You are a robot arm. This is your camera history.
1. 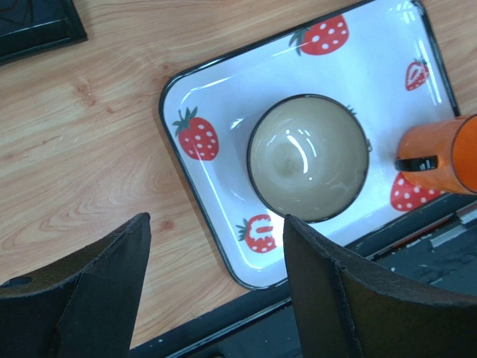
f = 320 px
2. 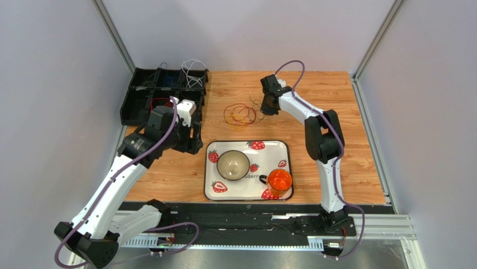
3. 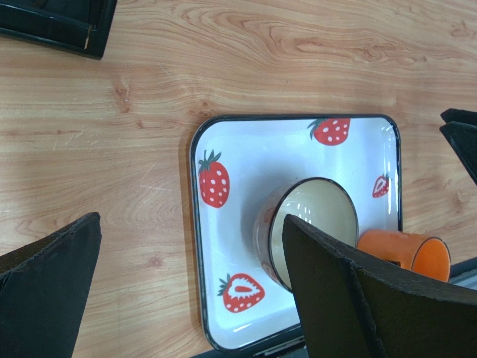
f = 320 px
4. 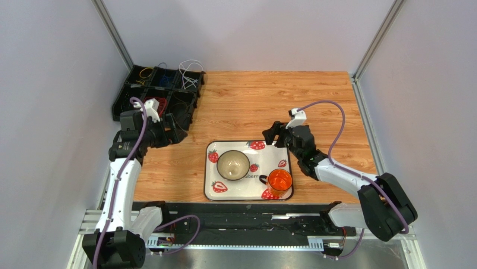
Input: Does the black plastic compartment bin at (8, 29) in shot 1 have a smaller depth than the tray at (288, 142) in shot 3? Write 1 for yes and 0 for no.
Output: 1
